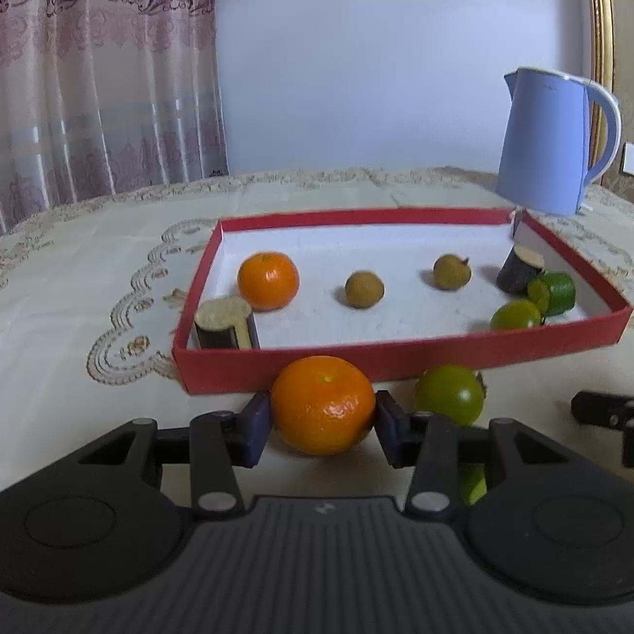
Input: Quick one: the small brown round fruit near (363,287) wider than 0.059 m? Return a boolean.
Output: false
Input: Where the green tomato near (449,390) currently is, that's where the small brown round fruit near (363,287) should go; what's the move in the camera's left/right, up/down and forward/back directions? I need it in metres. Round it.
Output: 0.03 right, 0.05 down and 0.09 back
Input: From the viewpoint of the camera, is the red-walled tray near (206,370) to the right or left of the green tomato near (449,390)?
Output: left
